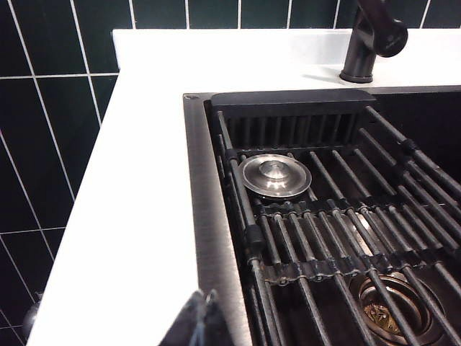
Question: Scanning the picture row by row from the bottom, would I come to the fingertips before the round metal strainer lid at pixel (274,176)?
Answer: Yes.

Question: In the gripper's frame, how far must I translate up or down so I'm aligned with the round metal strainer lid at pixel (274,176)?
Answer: It's 10.1 cm down in the gripper's frame.

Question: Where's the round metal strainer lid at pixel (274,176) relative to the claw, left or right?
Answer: Right, no doubt.

